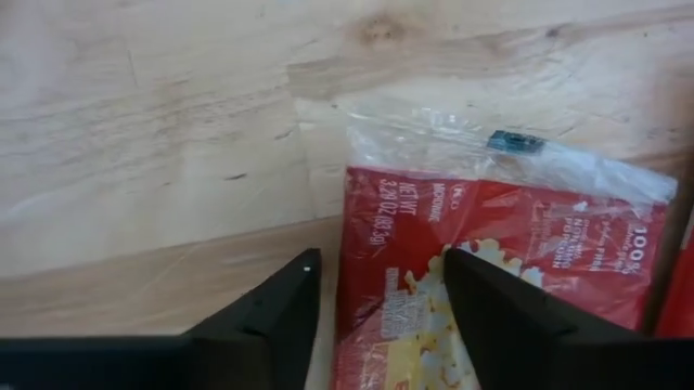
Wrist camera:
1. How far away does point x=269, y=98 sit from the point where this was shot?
Around 111 mm
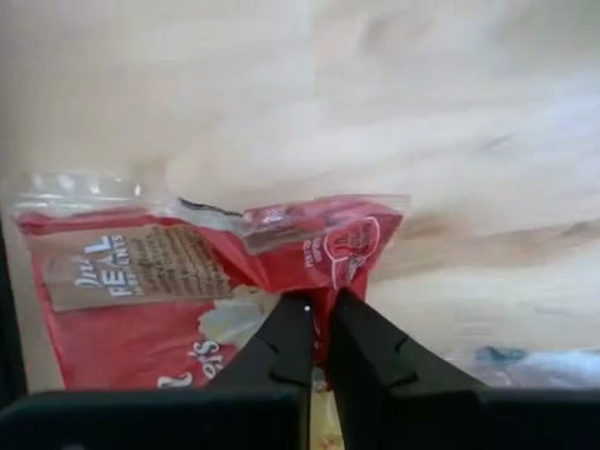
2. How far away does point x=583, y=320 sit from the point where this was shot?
Around 152 mm
